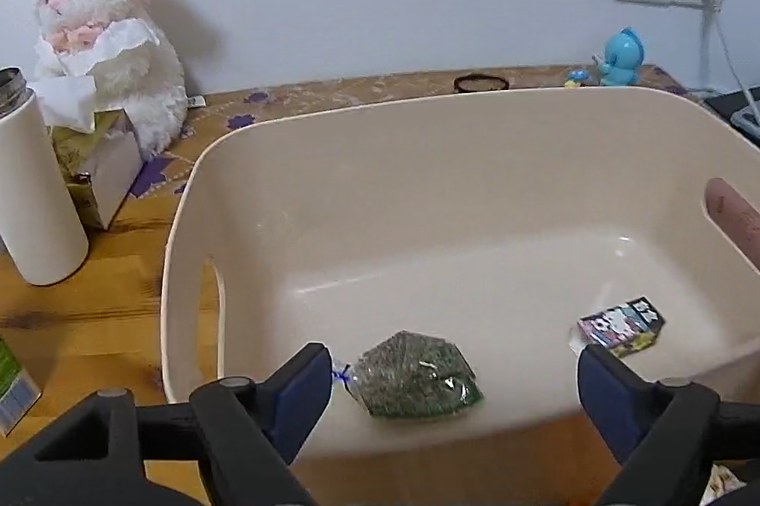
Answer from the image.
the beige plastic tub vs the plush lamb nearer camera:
The beige plastic tub.
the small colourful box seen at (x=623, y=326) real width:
30 mm.
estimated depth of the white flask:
295 mm.
